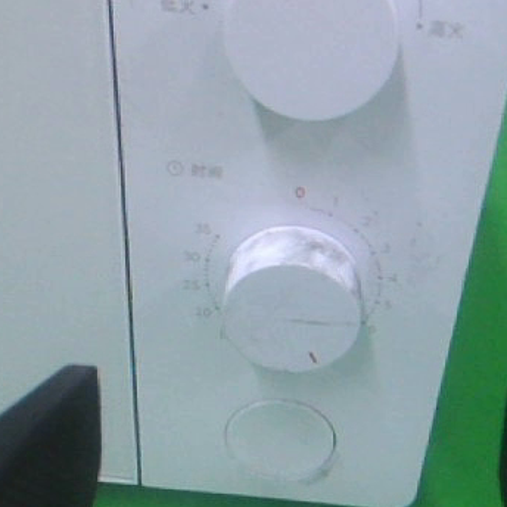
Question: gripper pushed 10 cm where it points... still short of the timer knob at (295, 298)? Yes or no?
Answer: No.

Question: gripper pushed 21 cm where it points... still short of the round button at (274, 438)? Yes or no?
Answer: No.

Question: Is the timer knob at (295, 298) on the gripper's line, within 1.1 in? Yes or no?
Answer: Yes.

